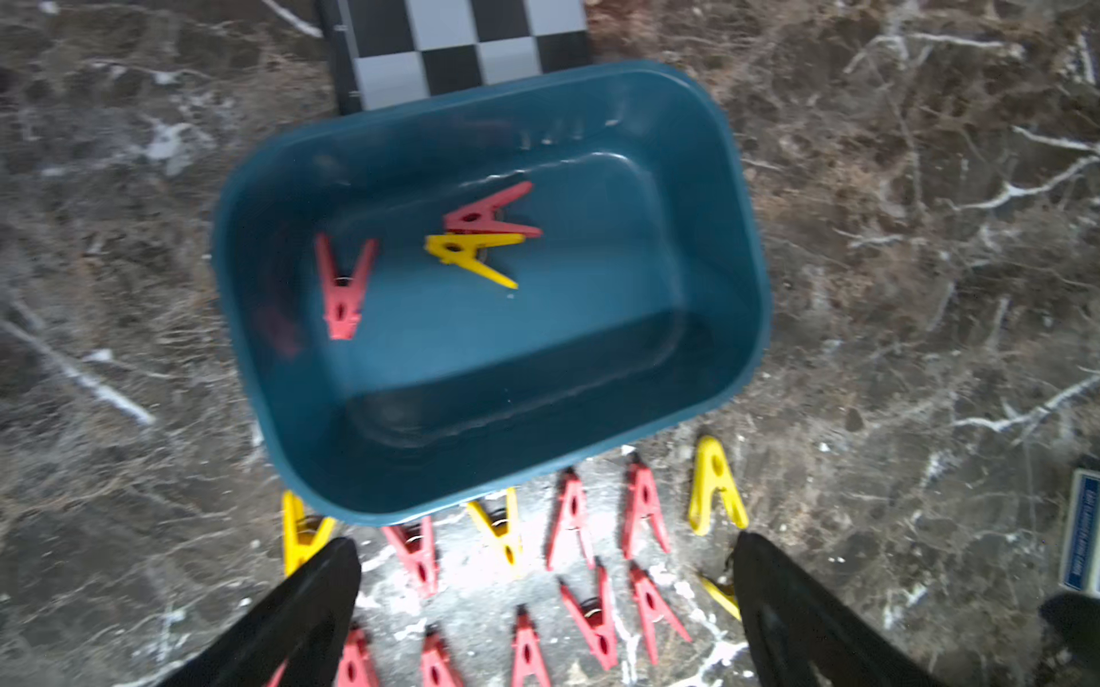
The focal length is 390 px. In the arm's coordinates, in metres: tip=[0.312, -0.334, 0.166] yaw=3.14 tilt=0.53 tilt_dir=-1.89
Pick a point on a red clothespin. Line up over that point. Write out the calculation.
Red clothespin: pixel (345, 292)
Going straight down, the gripper lands at: (502, 441)
Gap right in the picture: about -0.085 m
Gap up in the picture: about 0.076 m
Picture right, in the arm's axes = (cos(yaw), sin(yaw)) = (cos(3.14), sin(3.14)) = (-1.000, 0.002)
Picture up, in the arm's axes = (-sin(yaw), cos(yaw)) = (-0.002, -1.000)
Move = gap right * picture right + gap up * picture up = -0.085 * (-1.000, 0.002) + 0.076 * (-0.002, -1.000) = (0.085, -0.076) m
Target = tip + move = (0.312, -0.334) + (0.085, -0.076) = (0.397, -0.410) m
Distance to move = sqrt(0.085^2 + (-0.076)^2) = 0.114 m
Lined up before the move (within 0.02 m)? 0.114 >= 0.02, so no
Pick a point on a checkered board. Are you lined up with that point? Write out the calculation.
Checkered board: pixel (410, 48)
Going straight down, the gripper lands at: (502, 441)
Gap right in the picture: about -0.048 m
Gap up in the picture: about 0.195 m
Picture right, in the arm's axes = (cos(yaw), sin(yaw)) = (cos(3.14), sin(3.14)) = (-1.000, 0.002)
Picture up, in the arm's axes = (-sin(yaw), cos(yaw)) = (-0.002, -1.000)
Move = gap right * picture right + gap up * picture up = -0.048 * (-1.000, 0.002) + 0.195 * (-0.002, -1.000) = (0.048, -0.195) m
Target = tip + move = (0.312, -0.334) + (0.048, -0.195) = (0.360, -0.529) m
Distance to move = sqrt(0.048^2 + (-0.195)^2) = 0.201 m
Lined up (within 0.02 m)? 0.201 >= 0.02, so no
